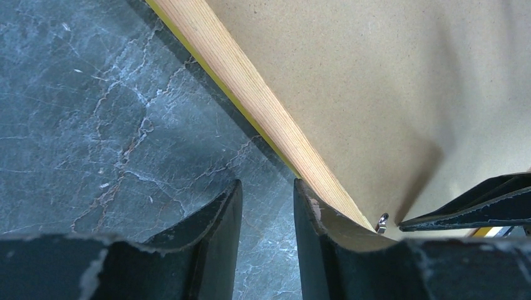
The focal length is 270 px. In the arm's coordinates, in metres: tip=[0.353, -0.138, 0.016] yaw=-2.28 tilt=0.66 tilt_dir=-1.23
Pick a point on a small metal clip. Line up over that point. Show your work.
Small metal clip: pixel (382, 220)
Where the gripper would land: (261, 178)
Offset right in the image ≈ 0.091 m
Offset up in the image ≈ -0.047 m
Image right, in the arm's axes = (cos(yaw), sin(yaw)) = (cos(-2.28), sin(-2.28)) = (-0.651, -0.759)
Image up, in the arm's axes = (-sin(yaw), cos(yaw)) = (0.759, -0.651)
Move = offset right × image right + offset up × image up = 0.091 × (-0.651, -0.759) + (-0.047) × (0.759, -0.651) = (-0.095, -0.038) m
Target = tip + move = (0.353, -0.138) + (-0.095, -0.038) = (0.258, -0.176) m
Distance to move = √((-0.095)² + (-0.038)²) = 0.102 m
Lined up before the move (within 0.02 m)? 0.102 ≥ 0.02, so no
